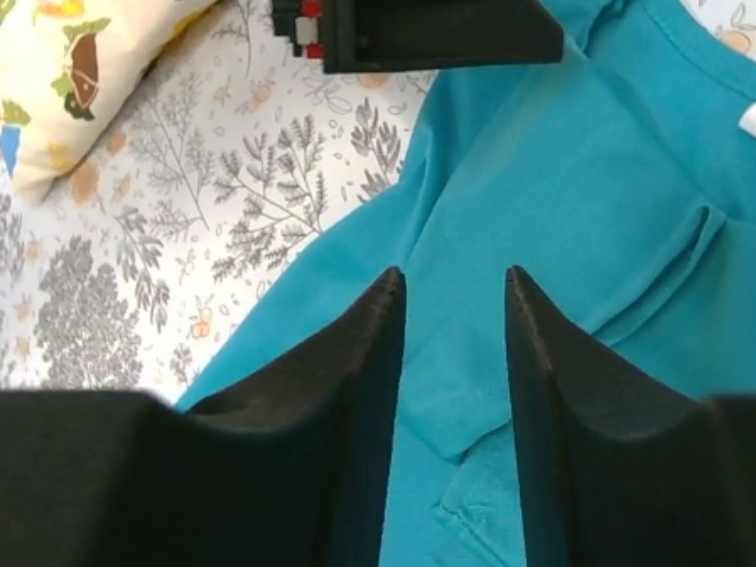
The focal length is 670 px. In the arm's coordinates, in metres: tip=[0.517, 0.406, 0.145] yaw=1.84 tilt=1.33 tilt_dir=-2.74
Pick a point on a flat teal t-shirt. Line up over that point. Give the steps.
Flat teal t-shirt: at (662, 272)
Going straight down, the gripper lands at: (617, 363)
Offset right in the picture ≈ 0.023 m
Offset up in the picture ≈ 0.027 m
Picture right, in the arm's axes = (cos(yaw), sin(yaw)) = (cos(1.84), sin(1.84)) = (-0.266, 0.964)
Picture up, in the arm's axes = (-sin(yaw), cos(yaw)) = (-0.964, -0.266)
Move = offset right * picture right + offset up * picture up = 0.023 * (-0.266, 0.964) + 0.027 * (-0.964, -0.266) = (-0.032, 0.015) m
New position = tip + move = (0.517, 0.406) + (-0.032, 0.015) = (0.485, 0.421) m
Length of the move = sqrt((-0.032)^2 + 0.015^2) = 0.035 m
Lined up already (within 0.02 m)? 0.035 >= 0.02, so no
